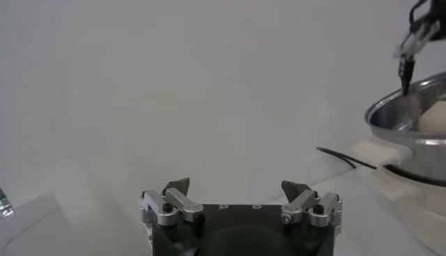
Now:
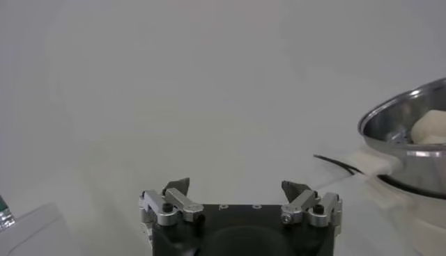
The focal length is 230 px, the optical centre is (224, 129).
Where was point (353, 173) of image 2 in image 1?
[356, 167]
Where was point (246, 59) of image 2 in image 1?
[249, 50]
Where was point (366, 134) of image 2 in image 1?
[373, 124]
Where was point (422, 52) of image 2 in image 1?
[429, 44]
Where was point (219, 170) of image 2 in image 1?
[220, 163]
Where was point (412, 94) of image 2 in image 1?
[421, 84]
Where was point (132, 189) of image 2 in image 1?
[132, 181]
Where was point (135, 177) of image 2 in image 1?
[136, 168]
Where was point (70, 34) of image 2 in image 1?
[70, 22]
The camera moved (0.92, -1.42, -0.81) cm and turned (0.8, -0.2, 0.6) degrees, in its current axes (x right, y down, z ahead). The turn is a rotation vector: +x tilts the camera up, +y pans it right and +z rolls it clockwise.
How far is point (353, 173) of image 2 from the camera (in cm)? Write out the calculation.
Match in image 1: (356, 167)
Lens distortion: small
With the camera's turn undone = (356, 167) rotated by (-0.8, 0.2, -0.6) degrees = (358, 169)
Shift in x = 358 - 353 = 5 px, too small to triangulate
Estimated depth ~ 69.1 cm
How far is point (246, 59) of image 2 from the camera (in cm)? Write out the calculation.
Match in image 1: (249, 50)
Lens distortion: small
With the camera's turn undone = (249, 50) rotated by (-0.8, 0.2, -0.6) degrees = (249, 53)
Shift in y = 53 - 59 = -6 px, too small to triangulate
Estimated depth ~ 62.5 cm
